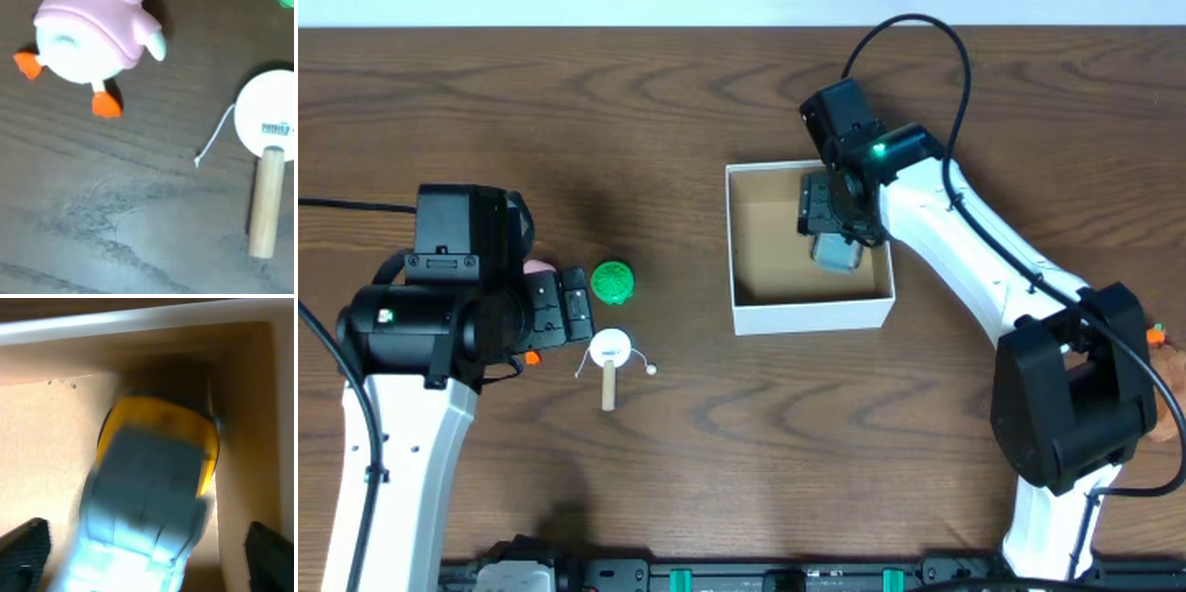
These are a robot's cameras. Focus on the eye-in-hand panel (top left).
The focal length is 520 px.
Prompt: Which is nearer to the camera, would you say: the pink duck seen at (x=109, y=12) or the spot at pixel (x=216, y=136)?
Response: the pink duck seen at (x=109, y=12)

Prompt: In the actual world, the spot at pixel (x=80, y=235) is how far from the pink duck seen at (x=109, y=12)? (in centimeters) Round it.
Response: ~13 cm

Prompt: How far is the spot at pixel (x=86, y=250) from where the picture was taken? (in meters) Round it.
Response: ~0.31 m

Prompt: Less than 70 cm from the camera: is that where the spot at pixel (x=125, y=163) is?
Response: yes

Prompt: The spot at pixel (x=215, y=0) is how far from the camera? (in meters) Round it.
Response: ~0.28 m

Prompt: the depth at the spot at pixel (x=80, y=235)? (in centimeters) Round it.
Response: ~31 cm

